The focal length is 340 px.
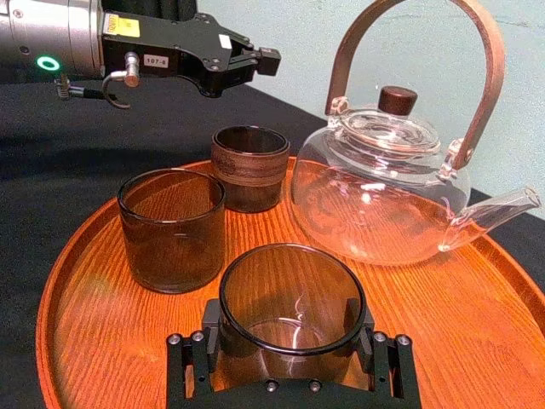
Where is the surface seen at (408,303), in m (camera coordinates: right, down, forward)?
(0.093, 0.065, 0.232)

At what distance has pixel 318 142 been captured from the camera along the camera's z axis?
270 mm

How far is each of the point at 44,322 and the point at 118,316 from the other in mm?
37

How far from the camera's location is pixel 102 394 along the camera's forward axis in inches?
6.37

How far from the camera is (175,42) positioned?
26.8 cm

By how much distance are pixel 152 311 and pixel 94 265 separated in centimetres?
6.2

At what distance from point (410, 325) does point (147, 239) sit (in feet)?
0.57

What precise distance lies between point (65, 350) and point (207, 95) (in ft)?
0.69

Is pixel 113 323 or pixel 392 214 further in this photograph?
pixel 392 214

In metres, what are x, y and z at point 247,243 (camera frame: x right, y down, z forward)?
(-0.022, 0.027, 0.273)

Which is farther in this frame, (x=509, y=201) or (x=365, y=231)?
(x=365, y=231)

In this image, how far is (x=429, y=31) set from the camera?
1.402 feet

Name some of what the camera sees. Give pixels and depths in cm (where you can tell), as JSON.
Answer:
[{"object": "tray", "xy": [103, 342], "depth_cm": 18.6}, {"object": "glass", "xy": [293, 311]}]

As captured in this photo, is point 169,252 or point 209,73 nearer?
point 169,252

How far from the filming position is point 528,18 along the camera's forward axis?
0.35 metres

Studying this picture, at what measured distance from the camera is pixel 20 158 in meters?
0.36

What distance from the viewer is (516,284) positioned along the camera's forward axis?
25.1cm

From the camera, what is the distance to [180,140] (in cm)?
44.4
